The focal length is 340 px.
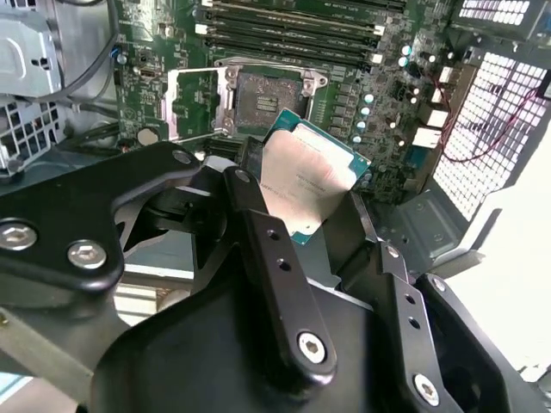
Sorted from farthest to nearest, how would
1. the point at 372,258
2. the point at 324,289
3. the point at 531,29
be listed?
the point at 531,29, the point at 372,258, the point at 324,289

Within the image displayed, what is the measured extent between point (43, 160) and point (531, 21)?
42.2 centimetres

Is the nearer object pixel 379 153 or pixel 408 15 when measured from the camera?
pixel 408 15

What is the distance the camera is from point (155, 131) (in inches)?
13.33

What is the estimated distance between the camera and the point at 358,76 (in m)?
0.309

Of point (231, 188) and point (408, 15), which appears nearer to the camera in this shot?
point (231, 188)

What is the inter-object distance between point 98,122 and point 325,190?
30.0cm

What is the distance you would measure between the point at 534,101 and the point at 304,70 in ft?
0.575

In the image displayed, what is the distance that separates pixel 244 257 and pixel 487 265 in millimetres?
227

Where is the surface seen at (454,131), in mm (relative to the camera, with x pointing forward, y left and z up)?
(294, -156, 64)

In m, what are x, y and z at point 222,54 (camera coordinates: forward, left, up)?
(0.301, 0.045, 0.133)

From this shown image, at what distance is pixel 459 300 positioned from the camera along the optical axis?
4.26 inches

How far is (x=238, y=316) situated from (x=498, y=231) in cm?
23.2

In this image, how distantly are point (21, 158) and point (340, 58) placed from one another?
0.293 meters

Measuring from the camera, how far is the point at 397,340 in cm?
7.6

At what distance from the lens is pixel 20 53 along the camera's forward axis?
0.227 metres

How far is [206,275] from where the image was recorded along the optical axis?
9.8 centimetres

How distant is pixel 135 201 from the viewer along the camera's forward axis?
8.4cm

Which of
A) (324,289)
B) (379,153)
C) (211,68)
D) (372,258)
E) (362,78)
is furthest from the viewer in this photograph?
(379,153)

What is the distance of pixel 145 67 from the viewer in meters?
0.307

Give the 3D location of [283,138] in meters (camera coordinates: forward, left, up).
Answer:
(0.139, -0.004, 0.027)

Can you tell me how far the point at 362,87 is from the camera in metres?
0.314
